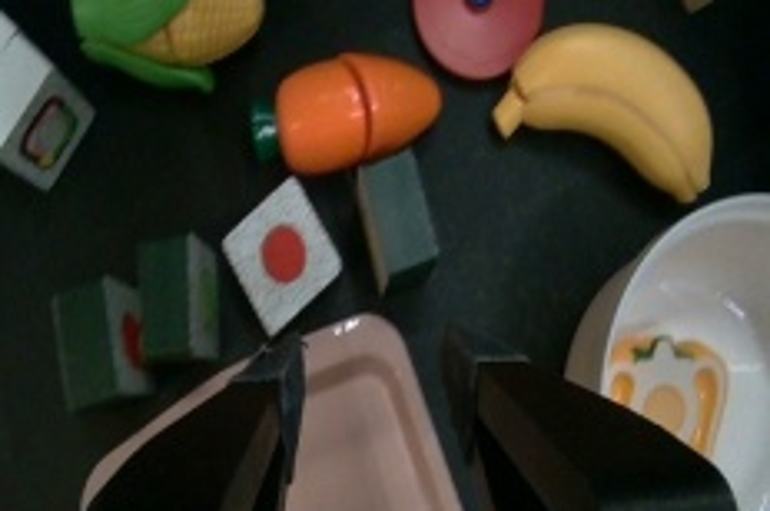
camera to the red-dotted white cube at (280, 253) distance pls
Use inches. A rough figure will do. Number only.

9

